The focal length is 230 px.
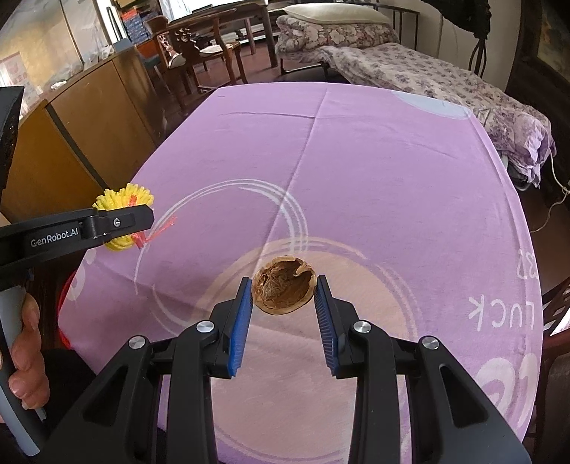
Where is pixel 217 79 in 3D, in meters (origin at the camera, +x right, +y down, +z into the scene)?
(-0.655, -1.460, 1.782)

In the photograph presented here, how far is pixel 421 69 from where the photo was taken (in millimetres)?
830

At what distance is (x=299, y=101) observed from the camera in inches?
11.62

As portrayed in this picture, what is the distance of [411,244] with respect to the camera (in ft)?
0.51

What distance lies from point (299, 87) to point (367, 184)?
24.2cm

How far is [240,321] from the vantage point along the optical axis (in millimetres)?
87

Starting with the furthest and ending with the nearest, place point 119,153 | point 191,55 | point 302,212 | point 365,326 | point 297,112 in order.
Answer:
point 191,55 > point 119,153 > point 297,112 > point 302,212 > point 365,326

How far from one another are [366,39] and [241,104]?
54.71 inches

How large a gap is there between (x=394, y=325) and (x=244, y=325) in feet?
0.32

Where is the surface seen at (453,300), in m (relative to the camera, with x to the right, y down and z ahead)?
(0.121, 0.050, 0.128)

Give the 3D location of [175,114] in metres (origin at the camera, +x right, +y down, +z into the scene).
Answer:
(-0.854, -0.905, 1.473)

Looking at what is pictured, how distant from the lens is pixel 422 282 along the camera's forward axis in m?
0.14

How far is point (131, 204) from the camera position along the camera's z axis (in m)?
0.14

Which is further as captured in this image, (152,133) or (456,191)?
(152,133)

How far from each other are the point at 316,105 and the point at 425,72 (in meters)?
1.08

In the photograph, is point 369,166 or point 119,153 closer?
point 369,166

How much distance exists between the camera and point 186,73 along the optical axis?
150.6cm

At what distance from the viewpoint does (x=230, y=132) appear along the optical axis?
27.4cm

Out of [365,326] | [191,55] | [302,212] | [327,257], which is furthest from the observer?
[191,55]

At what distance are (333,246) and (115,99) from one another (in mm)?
1003

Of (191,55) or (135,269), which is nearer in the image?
(135,269)

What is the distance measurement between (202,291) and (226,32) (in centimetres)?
352.0

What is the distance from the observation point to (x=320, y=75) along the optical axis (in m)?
1.48
